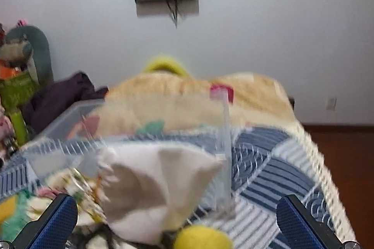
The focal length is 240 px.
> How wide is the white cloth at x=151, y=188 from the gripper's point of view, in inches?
about 3.6 inches
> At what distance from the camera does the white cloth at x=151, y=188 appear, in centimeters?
about 18.1 centimeters
